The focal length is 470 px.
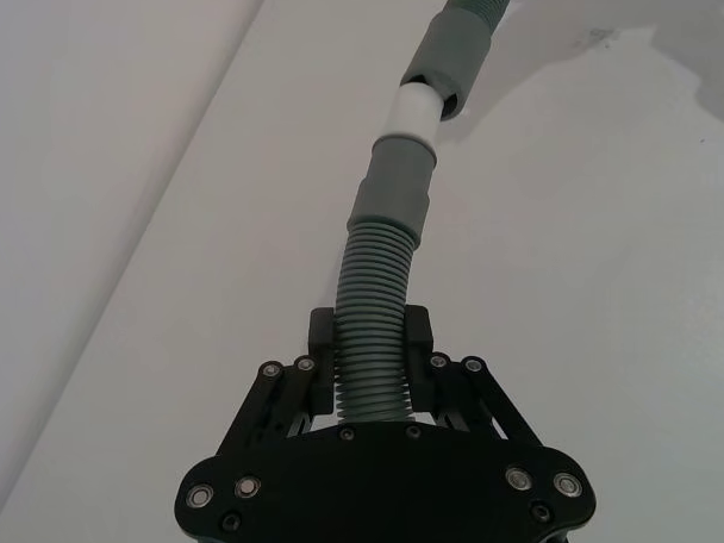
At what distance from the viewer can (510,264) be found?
28.4 cm

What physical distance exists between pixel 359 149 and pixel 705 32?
0.26 metres

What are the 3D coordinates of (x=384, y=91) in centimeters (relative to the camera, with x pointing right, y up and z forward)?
(1.8, 14.7, 38.0)

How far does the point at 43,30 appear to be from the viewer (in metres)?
0.31

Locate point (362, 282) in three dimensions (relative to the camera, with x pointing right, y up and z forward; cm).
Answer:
(0.0, -0.4, 15.9)

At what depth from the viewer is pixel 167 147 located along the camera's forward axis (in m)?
0.41

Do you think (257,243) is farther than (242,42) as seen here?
No

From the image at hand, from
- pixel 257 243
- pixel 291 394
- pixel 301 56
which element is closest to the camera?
pixel 291 394

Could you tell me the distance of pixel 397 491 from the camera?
0.322 feet

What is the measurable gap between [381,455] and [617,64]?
357 mm

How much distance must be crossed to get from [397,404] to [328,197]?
216 mm

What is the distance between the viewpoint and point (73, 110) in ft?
1.10

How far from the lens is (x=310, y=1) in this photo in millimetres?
467

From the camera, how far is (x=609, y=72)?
1.119ft

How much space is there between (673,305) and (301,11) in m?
0.41

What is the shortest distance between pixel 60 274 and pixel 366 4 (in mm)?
359

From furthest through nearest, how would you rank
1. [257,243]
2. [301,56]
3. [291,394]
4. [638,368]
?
[301,56]
[257,243]
[638,368]
[291,394]

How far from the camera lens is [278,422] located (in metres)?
0.13

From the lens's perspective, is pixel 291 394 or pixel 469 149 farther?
pixel 469 149

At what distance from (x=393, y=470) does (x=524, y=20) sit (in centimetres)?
40.1

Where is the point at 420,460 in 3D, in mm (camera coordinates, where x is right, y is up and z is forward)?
(13, -42, 105)

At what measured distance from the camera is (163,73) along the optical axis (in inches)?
16.17
